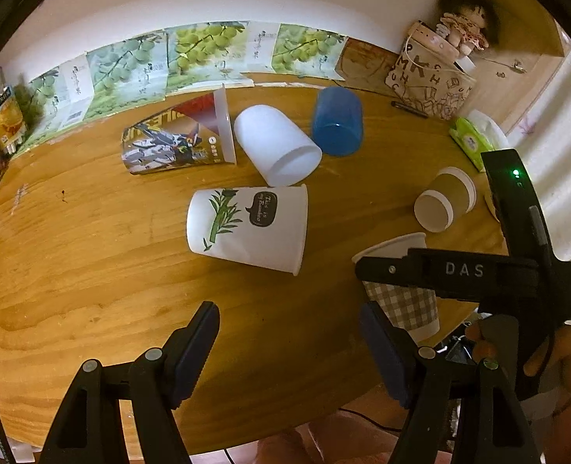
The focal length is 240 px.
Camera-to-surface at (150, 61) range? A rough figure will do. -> 310 millimeters
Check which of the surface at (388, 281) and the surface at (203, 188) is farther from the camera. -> the surface at (203, 188)
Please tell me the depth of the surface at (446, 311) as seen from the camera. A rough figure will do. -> 228 millimeters
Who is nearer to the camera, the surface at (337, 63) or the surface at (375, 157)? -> the surface at (375, 157)
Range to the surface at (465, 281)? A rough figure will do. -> 94 millimeters
